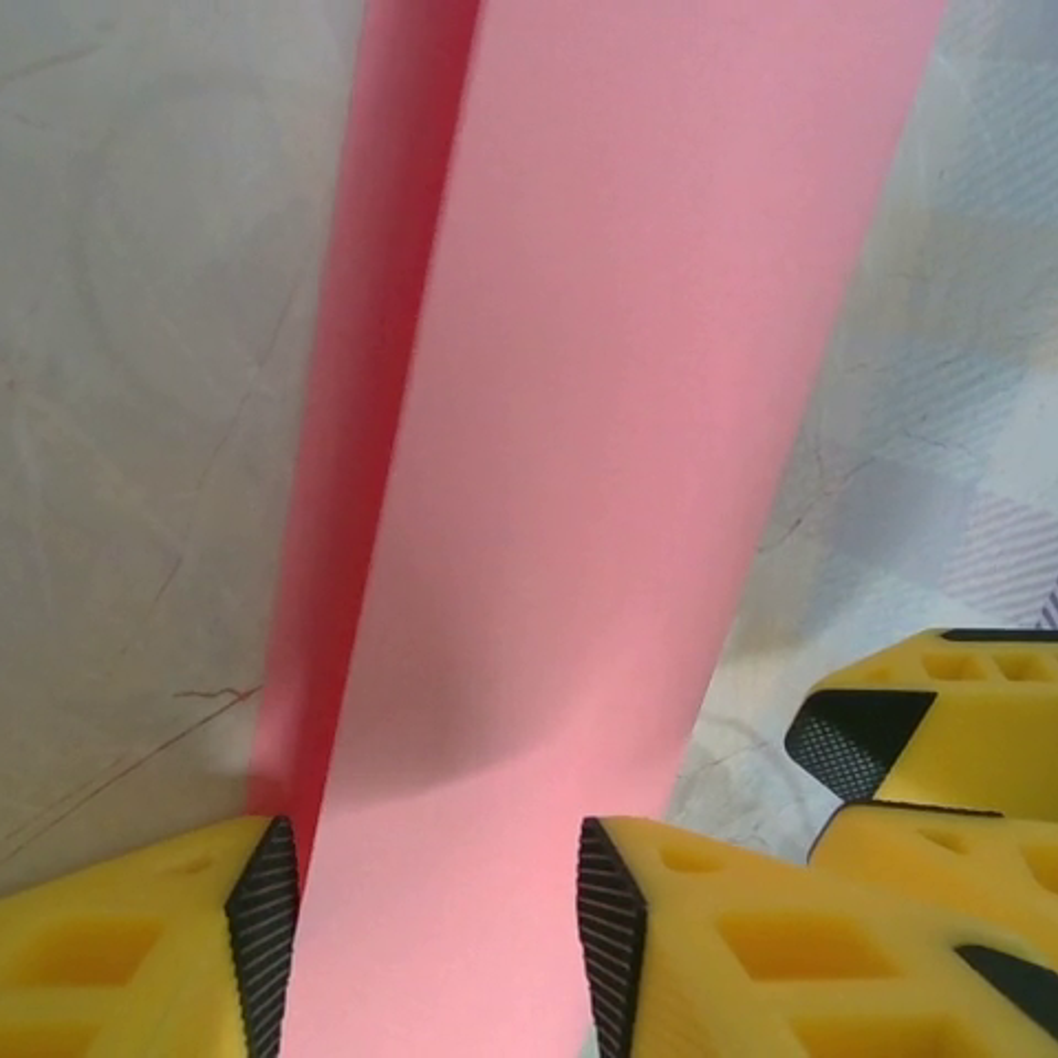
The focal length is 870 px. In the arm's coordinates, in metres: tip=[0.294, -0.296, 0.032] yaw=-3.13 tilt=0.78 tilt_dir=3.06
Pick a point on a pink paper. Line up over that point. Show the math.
Pink paper: at (668, 164)
Where the gripper would land: (363, 800)
Error right in the picture ≈ 0.048 m
Error up in the picture ≈ 0.064 m
Picture right, in the arm's axes = (cos(yaw), sin(yaw)) = (cos(-3.13), sin(-3.13)) = (-1.000, -0.012)
Picture up, in the arm's axes = (-sin(yaw), cos(yaw)) = (0.012, -1.000)
Move = error right · picture right + error up · picture up = 0.048 · (-1.000, -0.012) + 0.064 · (0.012, -1.000) = (-0.047, -0.065) m
Target = tip + move = (0.294, -0.296) + (-0.047, -0.065) = (0.247, -0.361) m
Length of the move = √((-0.047)² + (-0.065)²) = 0.080 m
Lined up before moving (within 0.02 m)? 0.080 ≥ 0.02, so no
